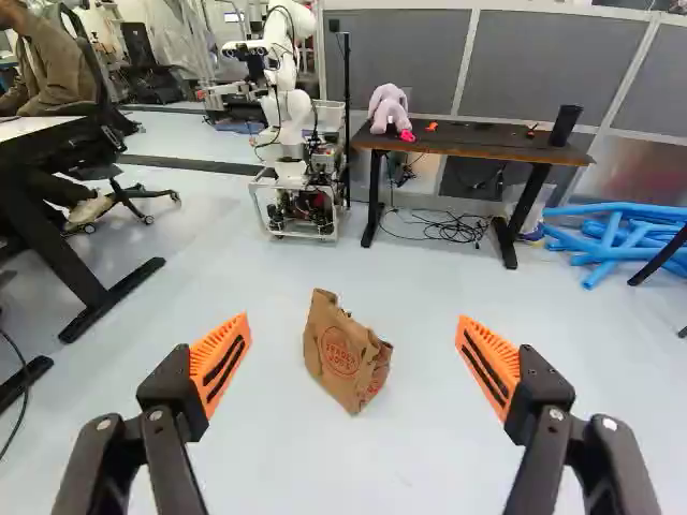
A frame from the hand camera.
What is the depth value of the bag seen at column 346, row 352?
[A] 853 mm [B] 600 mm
A
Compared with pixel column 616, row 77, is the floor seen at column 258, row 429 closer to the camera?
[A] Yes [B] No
A
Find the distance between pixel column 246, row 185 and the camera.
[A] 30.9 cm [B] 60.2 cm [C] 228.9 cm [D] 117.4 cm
C
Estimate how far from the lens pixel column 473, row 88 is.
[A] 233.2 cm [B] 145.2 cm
B
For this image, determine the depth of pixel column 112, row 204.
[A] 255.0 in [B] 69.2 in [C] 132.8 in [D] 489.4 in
B
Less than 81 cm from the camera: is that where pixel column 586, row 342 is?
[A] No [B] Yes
A
